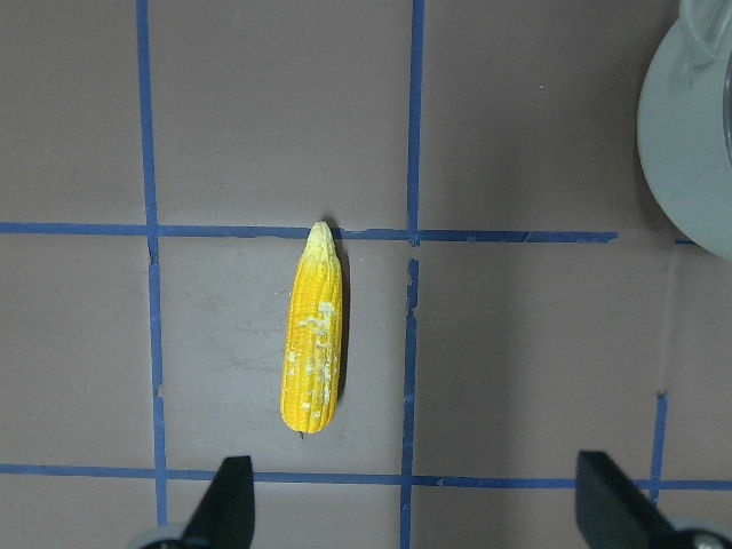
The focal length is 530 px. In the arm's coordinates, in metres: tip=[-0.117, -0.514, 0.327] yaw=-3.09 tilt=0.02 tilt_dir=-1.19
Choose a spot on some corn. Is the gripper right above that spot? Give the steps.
Corn: at (311, 366)
Going straight down, the gripper lands at: (388, 305)
Error right in the image ≈ -0.066 m
Error up in the image ≈ -0.045 m
Image right, in the arm's axes = (cos(yaw), sin(yaw)) = (cos(-3.09), sin(-3.09)) = (-0.999, -0.052)
Image up, in the arm's axes = (-sin(yaw), cos(yaw)) = (0.052, -0.999)
Move = error right × image right + error up × image up = -0.066 × (-0.999, -0.052) + (-0.045) × (0.052, -0.999) = (0.064, 0.048) m
Target = tip + move = (-0.117, -0.514) + (0.064, 0.048) = (-0.053, -0.466) m
Distance to move = √(0.064² + 0.048²) = 0.080 m
Lined up (within 0.02 m)? 0.080 ≥ 0.02, so no
